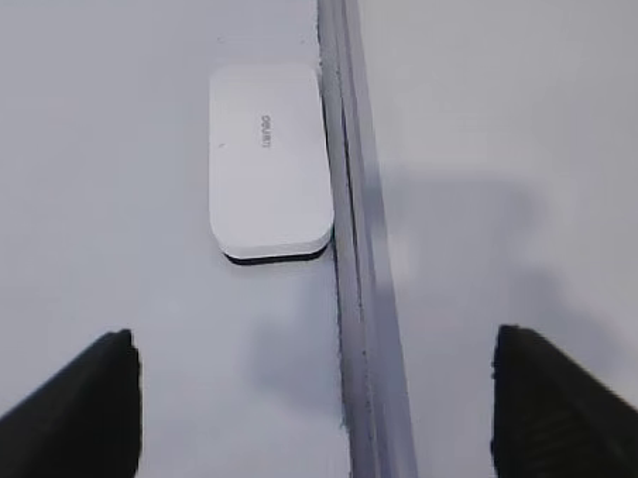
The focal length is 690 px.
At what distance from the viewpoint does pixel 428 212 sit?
37.3 cm

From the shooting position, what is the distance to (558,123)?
16.20 inches

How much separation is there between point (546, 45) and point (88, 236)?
308mm

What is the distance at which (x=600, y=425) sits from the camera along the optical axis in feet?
0.277

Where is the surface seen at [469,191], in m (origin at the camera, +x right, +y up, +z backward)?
(0.083, 0.027, -0.382)

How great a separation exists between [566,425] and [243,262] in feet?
0.867

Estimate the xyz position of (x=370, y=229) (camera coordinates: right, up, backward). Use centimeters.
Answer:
(2.7, 0.5, -36.6)

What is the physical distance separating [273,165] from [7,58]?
197 millimetres

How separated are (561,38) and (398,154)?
152 millimetres

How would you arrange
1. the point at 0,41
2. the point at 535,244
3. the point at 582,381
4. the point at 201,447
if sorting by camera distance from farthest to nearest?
the point at 0,41
the point at 535,244
the point at 201,447
the point at 582,381

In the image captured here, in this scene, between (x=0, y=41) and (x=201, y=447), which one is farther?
(x=0, y=41)

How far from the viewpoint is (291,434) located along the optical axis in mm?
295

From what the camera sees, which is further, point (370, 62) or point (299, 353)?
point (370, 62)

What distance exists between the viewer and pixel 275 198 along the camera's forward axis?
13.78 inches

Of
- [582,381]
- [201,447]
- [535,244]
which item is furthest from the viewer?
[535,244]

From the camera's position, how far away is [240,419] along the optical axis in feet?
0.983

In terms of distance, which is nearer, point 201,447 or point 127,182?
point 201,447

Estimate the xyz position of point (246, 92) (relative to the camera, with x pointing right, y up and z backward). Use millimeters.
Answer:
(-42, 85, -399)

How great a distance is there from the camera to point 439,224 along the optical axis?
14.51 inches

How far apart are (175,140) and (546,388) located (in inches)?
12.97

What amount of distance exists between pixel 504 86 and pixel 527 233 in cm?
11.0

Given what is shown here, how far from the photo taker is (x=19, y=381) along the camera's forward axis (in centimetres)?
31.4

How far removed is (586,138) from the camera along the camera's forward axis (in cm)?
40.5
